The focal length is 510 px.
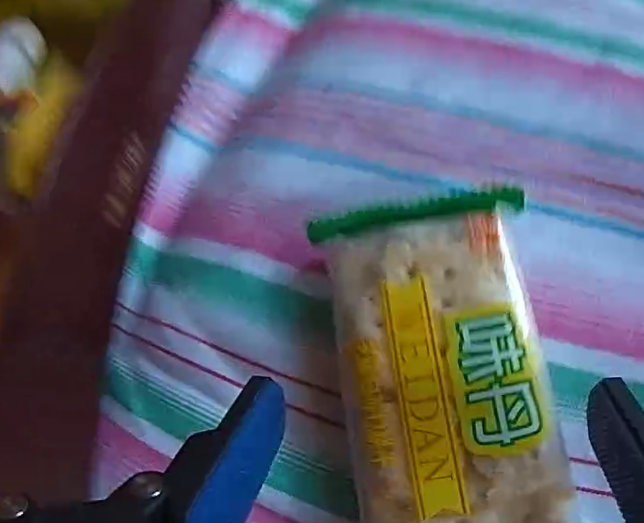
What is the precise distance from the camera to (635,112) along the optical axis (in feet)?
0.49

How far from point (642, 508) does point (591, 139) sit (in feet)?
0.41

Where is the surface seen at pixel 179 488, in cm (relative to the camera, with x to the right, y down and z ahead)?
(-2.6, 3.8, 7.7)

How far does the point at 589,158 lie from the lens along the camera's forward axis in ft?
0.48

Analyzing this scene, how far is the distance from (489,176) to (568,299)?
4.7cm

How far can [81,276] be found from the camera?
0.495 ft

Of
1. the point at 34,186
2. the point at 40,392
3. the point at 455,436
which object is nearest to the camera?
the point at 455,436

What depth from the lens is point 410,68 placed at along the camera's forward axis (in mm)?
178

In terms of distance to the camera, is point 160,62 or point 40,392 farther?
point 160,62

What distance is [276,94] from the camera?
192 mm

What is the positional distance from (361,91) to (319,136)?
0.94 inches

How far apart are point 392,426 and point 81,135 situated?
126 millimetres

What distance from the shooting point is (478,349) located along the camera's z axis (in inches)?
4.50

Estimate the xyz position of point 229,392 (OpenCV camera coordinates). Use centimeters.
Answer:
(-2.9, 3.9, 14.6)

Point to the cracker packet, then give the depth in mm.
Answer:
(448,396), 112 mm

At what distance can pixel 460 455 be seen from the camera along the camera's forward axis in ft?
0.35

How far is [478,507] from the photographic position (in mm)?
101

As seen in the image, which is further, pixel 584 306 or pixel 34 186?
pixel 34 186
